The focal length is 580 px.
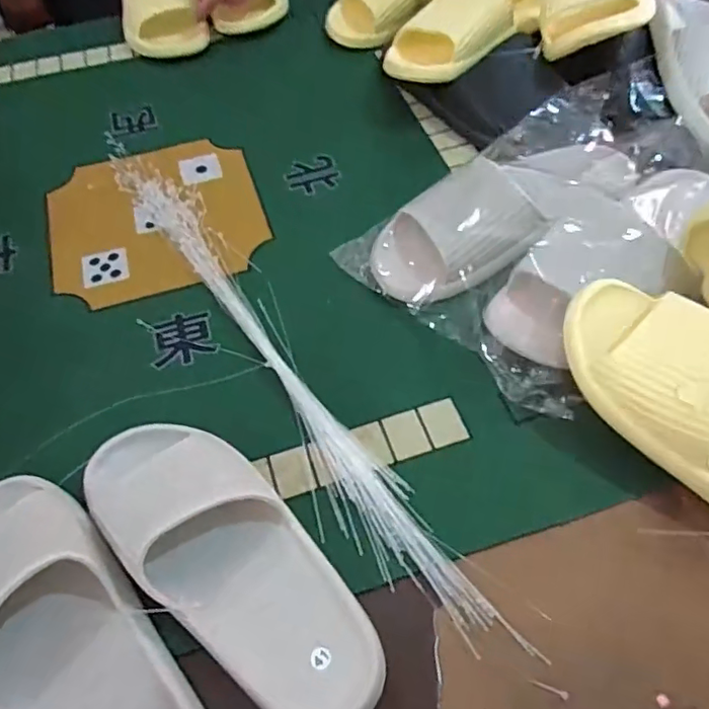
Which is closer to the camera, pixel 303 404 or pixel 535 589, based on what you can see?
pixel 535 589

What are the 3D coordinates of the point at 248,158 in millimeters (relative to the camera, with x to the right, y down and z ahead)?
(-121, -222, 688)

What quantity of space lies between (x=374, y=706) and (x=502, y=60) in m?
0.619

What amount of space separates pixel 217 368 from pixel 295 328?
0.253 feet

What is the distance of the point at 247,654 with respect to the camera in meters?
0.352

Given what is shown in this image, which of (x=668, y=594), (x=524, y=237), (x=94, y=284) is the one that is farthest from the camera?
(x=94, y=284)

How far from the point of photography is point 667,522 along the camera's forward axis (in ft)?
1.272

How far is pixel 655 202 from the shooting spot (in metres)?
0.483

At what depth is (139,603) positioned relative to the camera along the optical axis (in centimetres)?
36.8

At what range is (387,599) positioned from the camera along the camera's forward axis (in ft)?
1.245

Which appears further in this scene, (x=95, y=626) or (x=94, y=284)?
(x=94, y=284)

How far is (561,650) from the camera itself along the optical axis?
352mm

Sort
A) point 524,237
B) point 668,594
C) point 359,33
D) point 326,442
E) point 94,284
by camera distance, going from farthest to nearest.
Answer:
1. point 359,33
2. point 94,284
3. point 524,237
4. point 326,442
5. point 668,594

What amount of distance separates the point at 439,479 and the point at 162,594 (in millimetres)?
209

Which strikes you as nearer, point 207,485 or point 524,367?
point 207,485

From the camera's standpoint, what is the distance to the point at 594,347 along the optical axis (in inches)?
16.10

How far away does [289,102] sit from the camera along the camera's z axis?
0.753 metres

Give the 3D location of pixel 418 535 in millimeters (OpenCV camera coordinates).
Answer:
(45, 126, 398)

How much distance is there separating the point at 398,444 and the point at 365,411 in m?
0.039

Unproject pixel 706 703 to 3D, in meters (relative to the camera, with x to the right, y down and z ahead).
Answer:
(0.209, 0.207, 0.329)

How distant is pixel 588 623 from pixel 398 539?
13.2 centimetres

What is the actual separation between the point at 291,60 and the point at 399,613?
71.8 centimetres

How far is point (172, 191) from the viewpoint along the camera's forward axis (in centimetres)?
64.9
